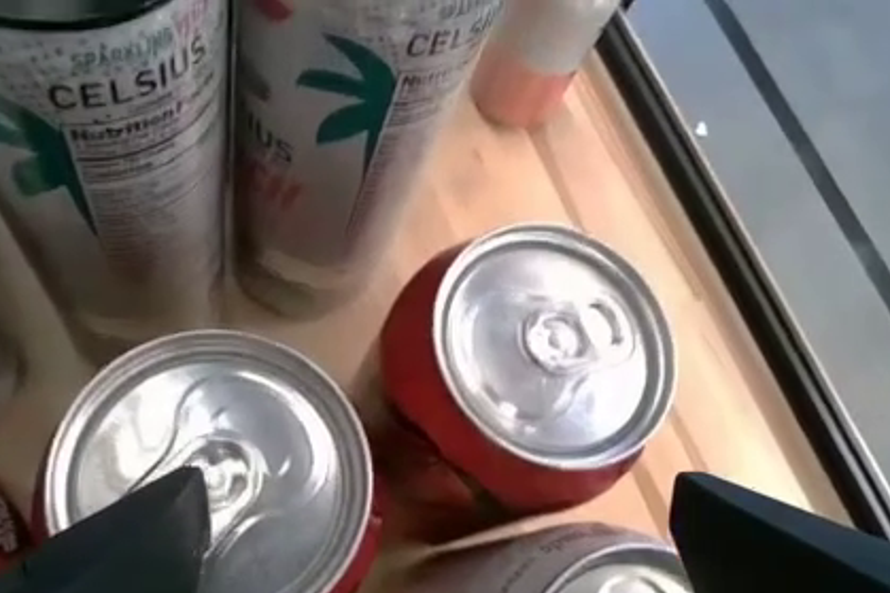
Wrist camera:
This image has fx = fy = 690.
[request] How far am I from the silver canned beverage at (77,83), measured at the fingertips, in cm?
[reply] 8.9 centimeters
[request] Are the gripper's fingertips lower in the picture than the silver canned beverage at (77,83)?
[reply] yes
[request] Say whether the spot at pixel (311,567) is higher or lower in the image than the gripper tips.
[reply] lower
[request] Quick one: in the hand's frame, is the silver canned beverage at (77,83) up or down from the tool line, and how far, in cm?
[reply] up by 6.1 centimeters
